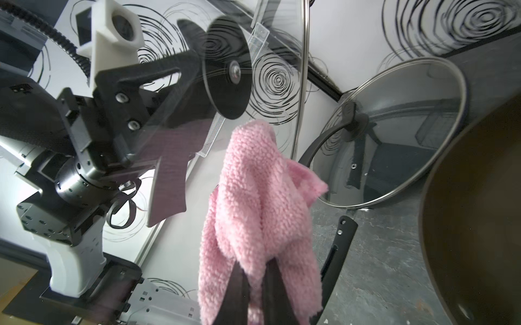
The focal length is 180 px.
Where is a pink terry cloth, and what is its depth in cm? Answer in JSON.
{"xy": [257, 224], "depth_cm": 8.2}
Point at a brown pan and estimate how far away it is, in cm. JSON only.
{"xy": [471, 204], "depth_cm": 22.3}
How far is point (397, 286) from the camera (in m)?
0.282
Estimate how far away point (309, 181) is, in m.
0.115
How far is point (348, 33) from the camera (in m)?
0.532
